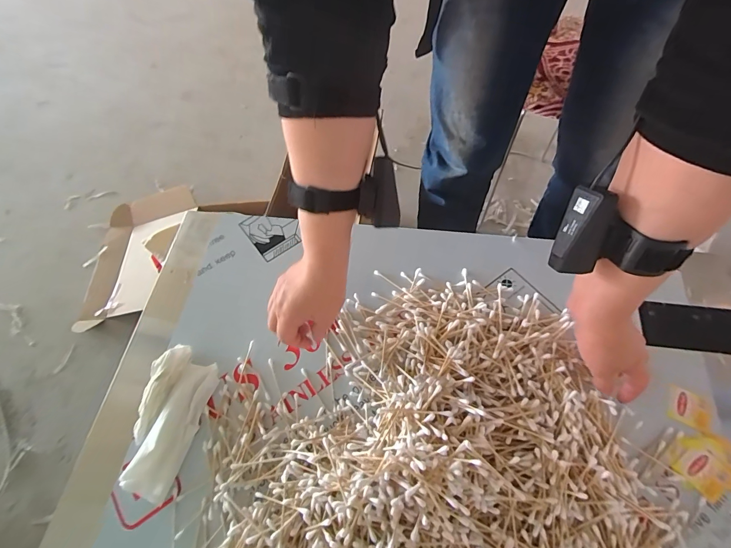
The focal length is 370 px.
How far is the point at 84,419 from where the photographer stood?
0.881 metres

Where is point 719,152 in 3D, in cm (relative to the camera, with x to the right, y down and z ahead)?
(21.7, -7.5, 22.4)

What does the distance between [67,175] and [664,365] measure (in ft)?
5.396

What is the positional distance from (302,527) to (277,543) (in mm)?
27

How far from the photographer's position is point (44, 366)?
3.169 feet

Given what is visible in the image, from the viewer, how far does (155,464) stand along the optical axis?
0.415m

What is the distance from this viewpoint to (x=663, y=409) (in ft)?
1.368

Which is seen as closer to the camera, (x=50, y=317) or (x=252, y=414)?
(x=252, y=414)

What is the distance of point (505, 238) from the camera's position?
0.532 m

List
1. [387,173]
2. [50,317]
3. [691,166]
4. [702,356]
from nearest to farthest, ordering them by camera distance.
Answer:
[691,166] < [387,173] < [702,356] < [50,317]

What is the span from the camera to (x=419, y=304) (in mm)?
482

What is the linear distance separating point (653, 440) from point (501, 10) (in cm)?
51.2

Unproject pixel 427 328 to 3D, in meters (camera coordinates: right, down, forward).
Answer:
(0.077, 0.068, 0.455)

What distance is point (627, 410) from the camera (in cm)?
41.5

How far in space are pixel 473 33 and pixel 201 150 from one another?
105.7 cm

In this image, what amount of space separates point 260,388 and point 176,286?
20.0 cm

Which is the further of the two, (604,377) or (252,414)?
(252,414)

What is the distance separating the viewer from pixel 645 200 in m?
0.271

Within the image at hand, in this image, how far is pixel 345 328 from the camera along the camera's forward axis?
475mm

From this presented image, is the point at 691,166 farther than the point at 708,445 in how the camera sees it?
No

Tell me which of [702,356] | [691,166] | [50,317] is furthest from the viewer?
[50,317]

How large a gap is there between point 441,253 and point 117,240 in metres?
1.035

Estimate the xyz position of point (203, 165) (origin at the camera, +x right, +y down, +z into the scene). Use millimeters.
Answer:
(-538, -361, 1217)
